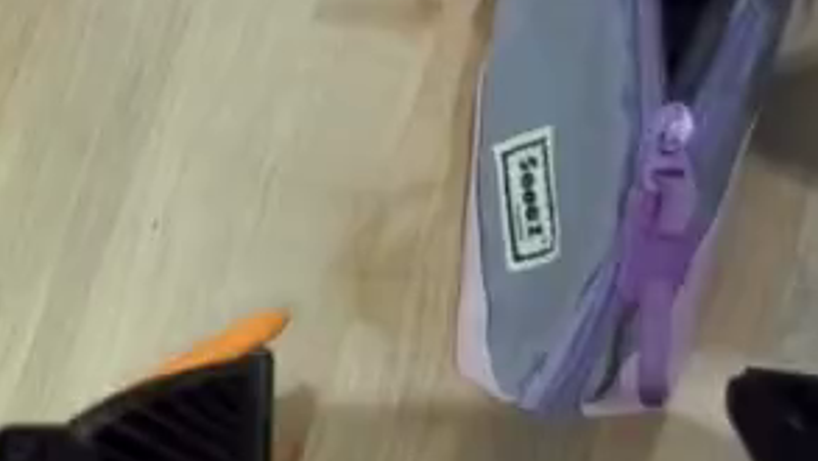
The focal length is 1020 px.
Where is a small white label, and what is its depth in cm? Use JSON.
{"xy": [526, 152], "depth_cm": 29.3}
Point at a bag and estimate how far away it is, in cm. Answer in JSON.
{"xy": [637, 29], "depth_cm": 25.9}
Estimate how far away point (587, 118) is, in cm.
27.0
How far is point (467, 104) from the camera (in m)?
0.363
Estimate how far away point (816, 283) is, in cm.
33.7
